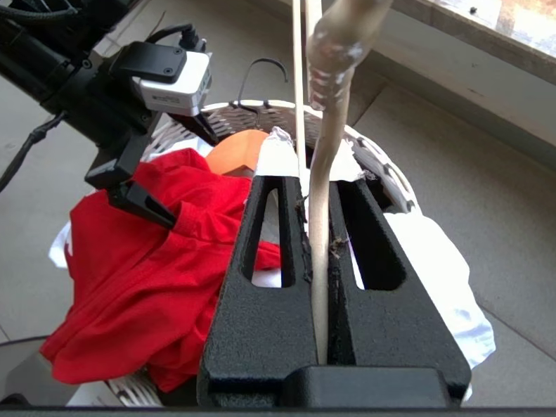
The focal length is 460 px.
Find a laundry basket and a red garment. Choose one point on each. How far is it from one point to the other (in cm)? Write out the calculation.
Laundry basket: pixel (233, 117), depth ≈ 51.7 cm
Red garment: pixel (146, 268), depth ≈ 38.0 cm
Gap across the image ≈ 15.4 cm
Depth gap = 51.7 - 38.0 = 13.7 cm
Total distance = √(gap across the image² + depth gap²) = √(15.4² + 13.7²) = 20.6 cm
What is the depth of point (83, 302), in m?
0.391
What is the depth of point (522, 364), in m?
0.621
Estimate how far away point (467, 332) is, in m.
0.341
